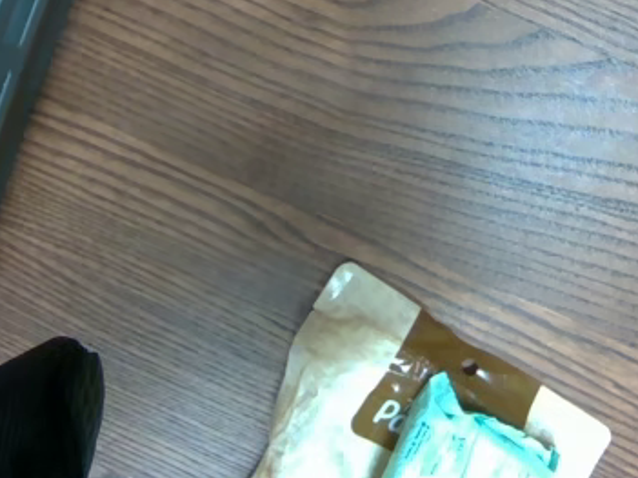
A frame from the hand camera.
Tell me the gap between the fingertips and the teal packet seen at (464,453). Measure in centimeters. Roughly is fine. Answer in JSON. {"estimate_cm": 18}
